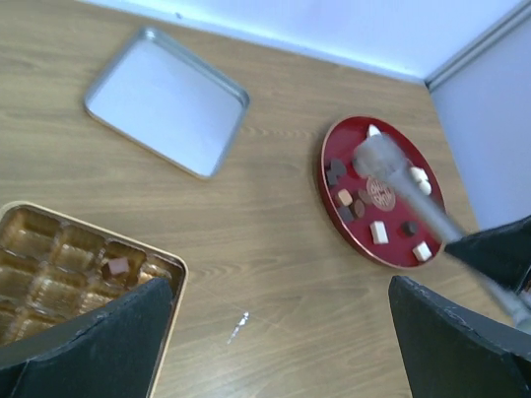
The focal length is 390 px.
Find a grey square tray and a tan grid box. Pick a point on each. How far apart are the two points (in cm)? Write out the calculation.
Grey square tray: at (165, 99), depth ≈ 53.5 cm
Tan grid box: at (51, 282), depth ≈ 38.2 cm
Difference in the image plane ≈ 24.7 cm
Depth difference = 53.5 − 38.2 = 15.3 cm
Straight-line distance = √(difference in the image plane² + depth difference²) = √(24.7² + 15.3²) = 29.1 cm
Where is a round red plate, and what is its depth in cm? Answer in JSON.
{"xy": [355, 230], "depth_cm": 63.5}
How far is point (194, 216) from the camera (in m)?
0.499
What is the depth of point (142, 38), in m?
0.547
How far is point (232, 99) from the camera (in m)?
0.599
